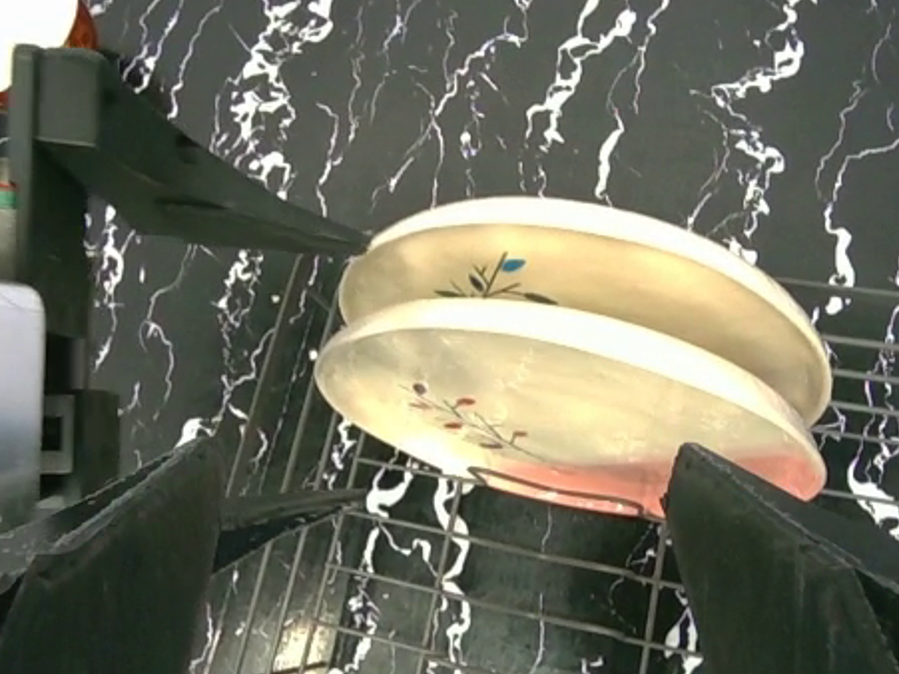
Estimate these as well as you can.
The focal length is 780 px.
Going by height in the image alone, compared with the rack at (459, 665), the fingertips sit higher.
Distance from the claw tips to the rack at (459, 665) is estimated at 30 centimeters.
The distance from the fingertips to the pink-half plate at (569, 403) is 16 centimeters.
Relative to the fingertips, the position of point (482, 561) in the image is lower.
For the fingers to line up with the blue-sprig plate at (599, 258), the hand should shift 5 centimeters to the right.
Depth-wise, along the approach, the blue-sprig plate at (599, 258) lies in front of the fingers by 12 centimeters.
